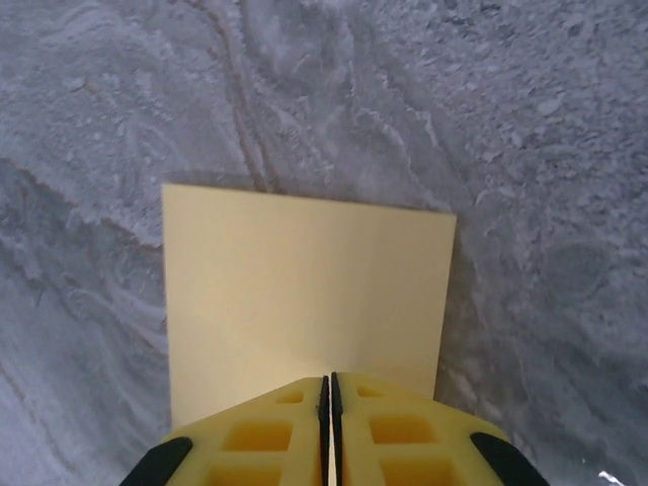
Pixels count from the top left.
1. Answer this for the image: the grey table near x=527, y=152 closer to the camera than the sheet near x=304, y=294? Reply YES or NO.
YES
